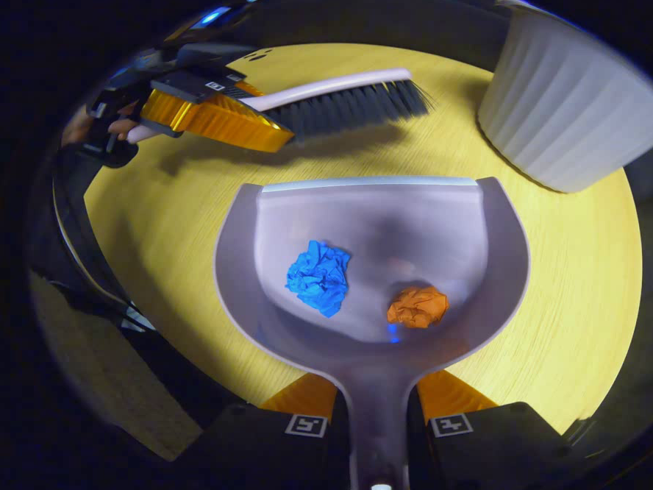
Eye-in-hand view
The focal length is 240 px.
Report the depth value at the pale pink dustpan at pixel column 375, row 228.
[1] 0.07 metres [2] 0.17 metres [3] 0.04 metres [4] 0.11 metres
2
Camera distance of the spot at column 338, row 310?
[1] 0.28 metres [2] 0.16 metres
2
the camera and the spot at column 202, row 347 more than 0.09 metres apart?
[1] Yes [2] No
1
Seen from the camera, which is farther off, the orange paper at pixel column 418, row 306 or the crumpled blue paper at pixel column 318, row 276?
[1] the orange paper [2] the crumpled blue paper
2
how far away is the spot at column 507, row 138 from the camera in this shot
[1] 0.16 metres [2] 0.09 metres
1
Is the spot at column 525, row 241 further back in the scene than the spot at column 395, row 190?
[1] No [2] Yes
1
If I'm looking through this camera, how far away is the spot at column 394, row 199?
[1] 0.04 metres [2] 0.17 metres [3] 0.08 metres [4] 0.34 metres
2
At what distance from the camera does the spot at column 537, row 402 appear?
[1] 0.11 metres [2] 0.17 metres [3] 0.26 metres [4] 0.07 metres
1
